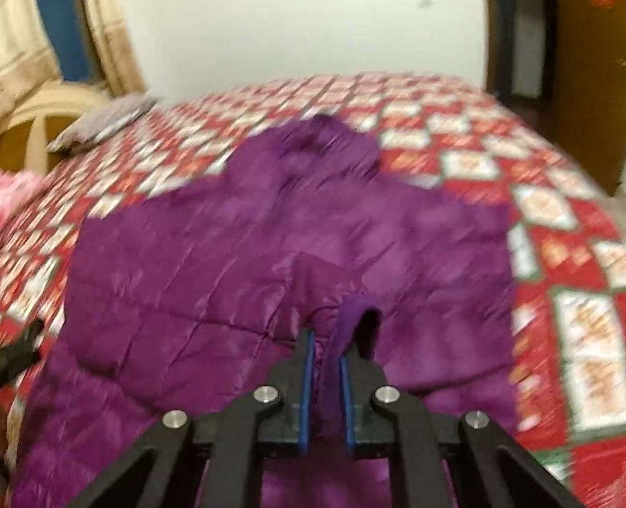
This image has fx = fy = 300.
[request] Determine whether the purple quilted jacket at pixel (254, 253) is positioned at a distance of less than 10 cm from the camera. Yes or no?
[reply] no
[request] what depth is pixel (122, 58) at
In cm, please. Number only.
[reply] 128.0
[request] Which is closer to where the photo was taken from, pixel (539, 144) or pixel (126, 259)?
[reply] pixel (126, 259)
[request] I want to know how far pixel (210, 139) is from the camera. In cm, please. Number only.
[reply] 62.7
[request] How far into the scene is pixel (393, 187), counting from the camera, in cm? Number only.
[reply] 31.4
[request] From the camera's point of view, is pixel (253, 34) more than 400 cm away? Yes or no?
[reply] no
